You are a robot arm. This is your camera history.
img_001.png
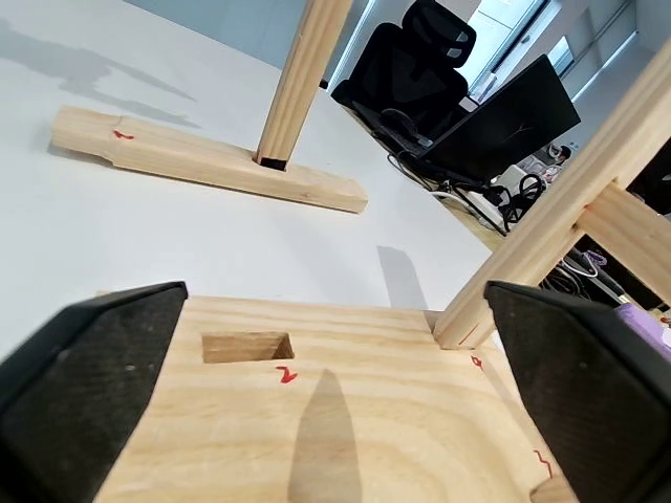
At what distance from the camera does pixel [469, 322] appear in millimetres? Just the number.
183

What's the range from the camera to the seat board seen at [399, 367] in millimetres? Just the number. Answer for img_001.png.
162

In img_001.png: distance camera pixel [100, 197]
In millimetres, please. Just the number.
178

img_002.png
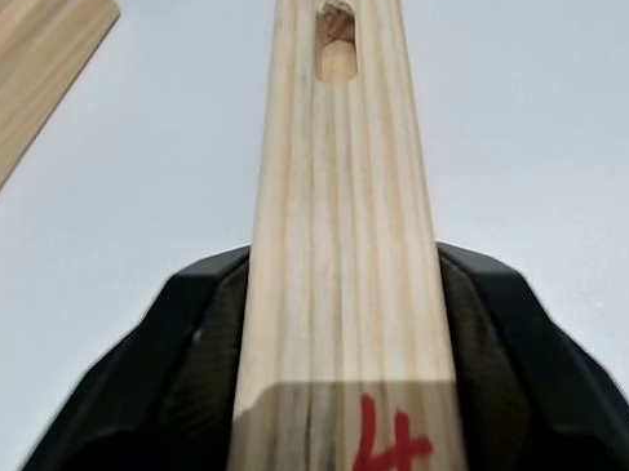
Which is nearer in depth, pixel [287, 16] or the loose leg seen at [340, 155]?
loose leg seen at [340, 155]

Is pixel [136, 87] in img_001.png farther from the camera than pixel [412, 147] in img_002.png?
yes

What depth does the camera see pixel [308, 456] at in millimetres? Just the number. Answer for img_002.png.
67

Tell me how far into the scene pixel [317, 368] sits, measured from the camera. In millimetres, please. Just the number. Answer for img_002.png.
73

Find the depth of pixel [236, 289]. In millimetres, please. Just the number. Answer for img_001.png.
180

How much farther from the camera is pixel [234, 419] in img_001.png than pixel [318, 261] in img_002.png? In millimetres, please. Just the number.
21

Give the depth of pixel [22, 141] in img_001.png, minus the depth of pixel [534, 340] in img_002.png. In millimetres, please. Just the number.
119

